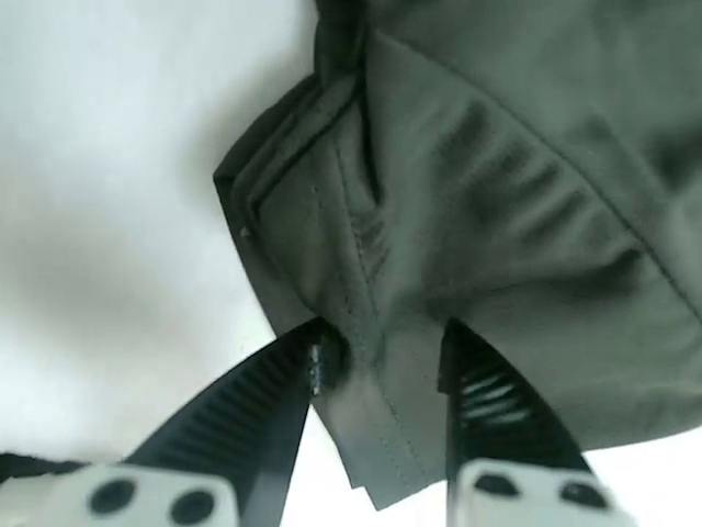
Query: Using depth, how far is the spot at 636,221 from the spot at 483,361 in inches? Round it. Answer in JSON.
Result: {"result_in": 2}
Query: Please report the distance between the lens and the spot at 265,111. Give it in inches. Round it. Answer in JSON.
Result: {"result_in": 5}
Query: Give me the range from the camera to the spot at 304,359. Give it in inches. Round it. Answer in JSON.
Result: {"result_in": 5}
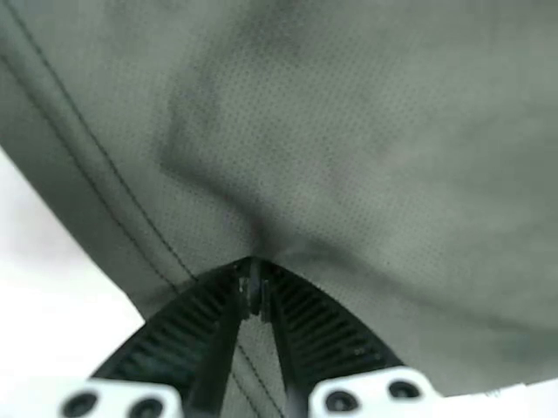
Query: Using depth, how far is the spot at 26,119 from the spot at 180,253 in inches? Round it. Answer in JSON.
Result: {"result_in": 2}
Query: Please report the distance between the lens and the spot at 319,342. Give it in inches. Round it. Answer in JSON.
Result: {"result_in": 3}
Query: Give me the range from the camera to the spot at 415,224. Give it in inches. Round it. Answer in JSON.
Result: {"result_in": 5}
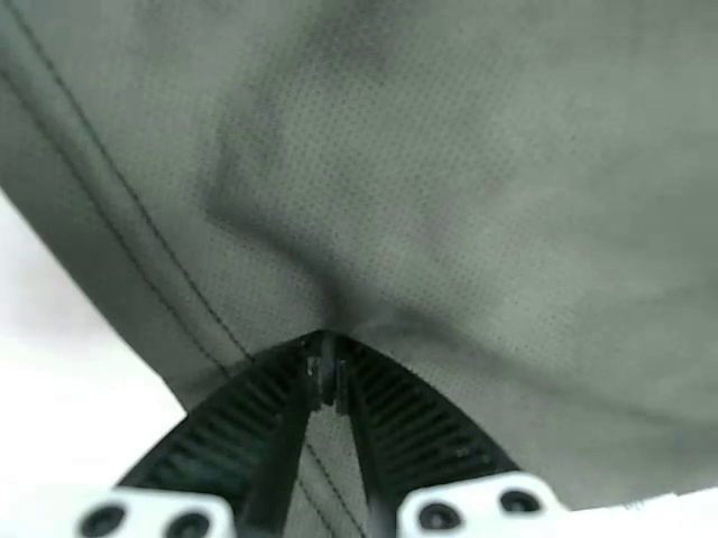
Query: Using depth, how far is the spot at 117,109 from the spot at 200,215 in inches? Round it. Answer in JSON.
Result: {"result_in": 1}
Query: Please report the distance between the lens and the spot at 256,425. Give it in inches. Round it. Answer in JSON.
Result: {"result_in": 4}
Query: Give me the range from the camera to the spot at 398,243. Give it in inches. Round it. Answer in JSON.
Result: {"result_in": 5}
